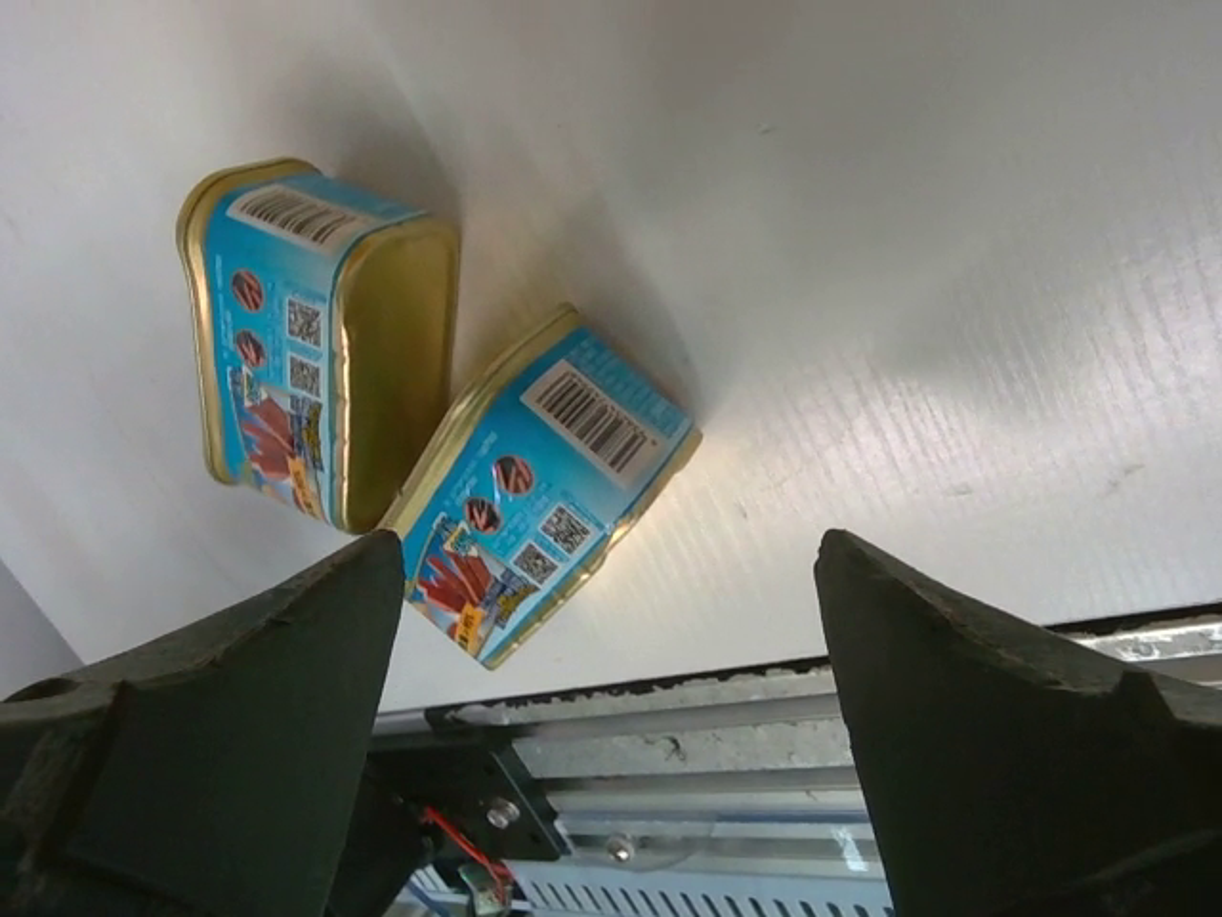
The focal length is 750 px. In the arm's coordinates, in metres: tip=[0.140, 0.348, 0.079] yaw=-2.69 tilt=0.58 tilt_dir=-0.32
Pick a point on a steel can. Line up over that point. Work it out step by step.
Steel can: pixel (319, 281)
Spot straight below the gripper: (671, 463)
Offset right in the picture ≈ -0.087 m
Offset up in the picture ≈ 0.037 m
Picture right, in the arm's axes = (cos(yaw), sin(yaw)) = (cos(-2.69), sin(-2.69)) = (-0.900, -0.436)
Picture up, in the arm's axes = (-sin(yaw), cos(yaw)) = (0.436, -0.900)
Move = offset right · picture right + offset up · picture up = -0.087 · (-0.900, -0.436) + 0.037 · (0.436, -0.900) = (0.094, 0.005) m
New position = tip + move = (0.140, 0.348) + (0.094, 0.005) = (0.234, 0.353) m
Length of the move = √(0.094² + 0.005²) = 0.094 m
Lined up before the move (within 0.02 m)? 0.094 ≥ 0.02, so no
